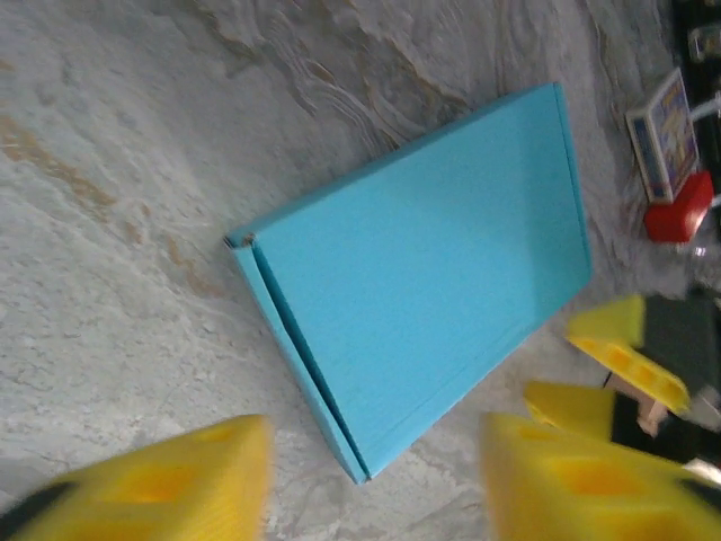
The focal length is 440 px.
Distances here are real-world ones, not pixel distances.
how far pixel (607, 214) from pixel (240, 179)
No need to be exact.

About 30 cm

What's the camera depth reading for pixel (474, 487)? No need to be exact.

About 30 cm

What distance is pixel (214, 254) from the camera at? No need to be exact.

About 18 cm

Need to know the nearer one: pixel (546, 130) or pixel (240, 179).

Pixel (240, 179)

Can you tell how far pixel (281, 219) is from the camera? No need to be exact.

About 17 cm

